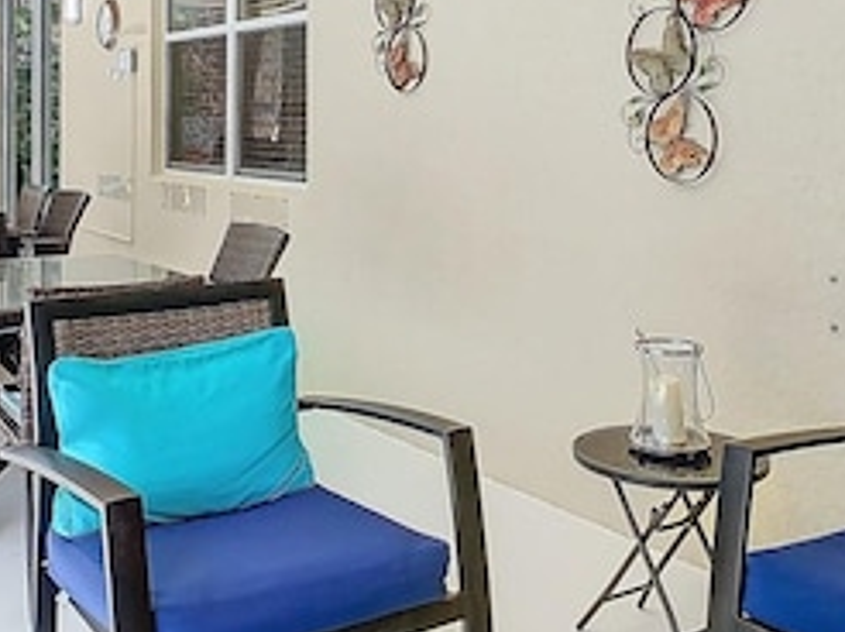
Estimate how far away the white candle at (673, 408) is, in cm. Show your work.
Edge pixels: (670, 376), (674, 447)
True size ≈ 16.9 cm
Size in the image = √((674 - 670)² + (447 - 376)²) = 71 px
Focal length ≈ 1100 px
Depth = focal length × true size / size in the image = 1100 × 16.9 / 71 = 261.8 cm
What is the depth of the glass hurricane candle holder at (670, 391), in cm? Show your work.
Edge pixels: (673, 336), (668, 461)
True size ≈ 29.8 cm
Size in the image = √((673 - 668)² + (461 - 336)²) = 125 px
Depth = focal length × true size / size in the image = 1100 × 29.8 / 125 = 262.2 cm
